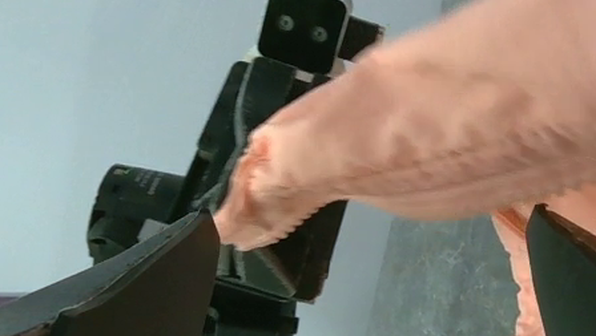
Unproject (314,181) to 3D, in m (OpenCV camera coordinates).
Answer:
(0.005, 0.003, 0.148)

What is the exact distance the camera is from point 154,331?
4.45 inches

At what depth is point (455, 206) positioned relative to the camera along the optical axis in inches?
5.34

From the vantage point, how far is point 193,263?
13.4 centimetres

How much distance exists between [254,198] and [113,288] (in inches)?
2.59

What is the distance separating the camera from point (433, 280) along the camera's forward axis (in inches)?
17.72

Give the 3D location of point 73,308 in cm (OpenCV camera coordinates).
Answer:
(-3.2, 2.1, 8.9)

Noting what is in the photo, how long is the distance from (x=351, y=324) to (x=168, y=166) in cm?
32.0

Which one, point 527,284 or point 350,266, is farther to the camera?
point 350,266

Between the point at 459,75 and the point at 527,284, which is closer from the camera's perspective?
the point at 459,75

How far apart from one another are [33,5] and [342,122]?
2.247 feet

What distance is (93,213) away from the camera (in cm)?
32.5

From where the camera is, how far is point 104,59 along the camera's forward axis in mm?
727

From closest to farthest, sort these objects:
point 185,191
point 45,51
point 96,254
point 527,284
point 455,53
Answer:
point 455,53 → point 527,284 → point 185,191 → point 96,254 → point 45,51

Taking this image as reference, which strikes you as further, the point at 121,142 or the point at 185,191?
the point at 121,142

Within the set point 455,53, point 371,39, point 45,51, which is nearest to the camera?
point 455,53

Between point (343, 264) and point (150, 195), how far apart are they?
0.482m

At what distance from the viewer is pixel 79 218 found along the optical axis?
76.0cm

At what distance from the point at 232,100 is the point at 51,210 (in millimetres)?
566

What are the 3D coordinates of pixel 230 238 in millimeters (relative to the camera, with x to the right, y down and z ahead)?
(-19, 21, 175)

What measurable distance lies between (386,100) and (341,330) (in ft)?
2.293

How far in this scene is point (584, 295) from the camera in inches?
4.06

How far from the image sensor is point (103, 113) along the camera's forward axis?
73.7 centimetres
